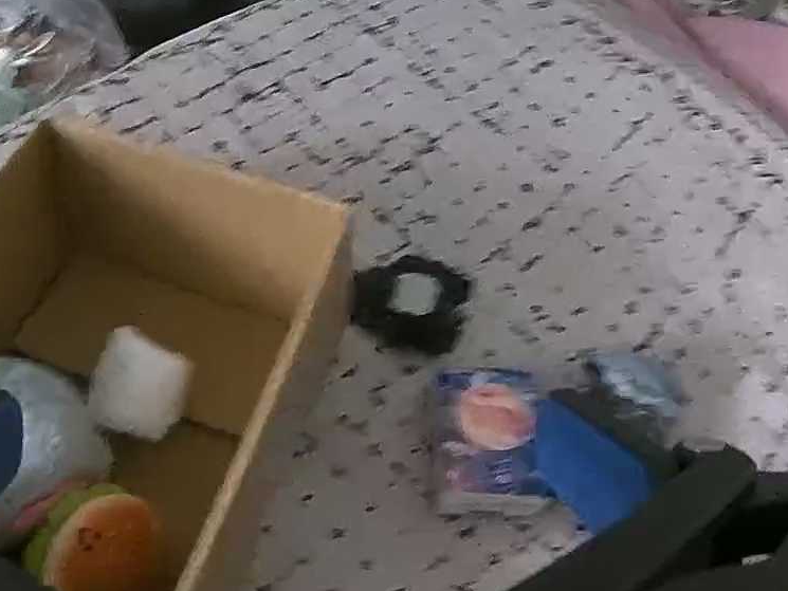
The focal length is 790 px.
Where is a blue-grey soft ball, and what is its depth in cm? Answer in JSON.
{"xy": [48, 403], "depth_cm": 29.1}
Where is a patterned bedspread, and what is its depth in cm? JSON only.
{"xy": [557, 160], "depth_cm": 48.3}
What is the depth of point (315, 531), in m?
0.328
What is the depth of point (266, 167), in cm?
46.8
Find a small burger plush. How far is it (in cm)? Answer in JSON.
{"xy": [103, 543], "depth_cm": 27.4}
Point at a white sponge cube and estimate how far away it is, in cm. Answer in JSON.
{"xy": [140, 381], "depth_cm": 33.0}
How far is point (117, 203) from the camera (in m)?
0.376
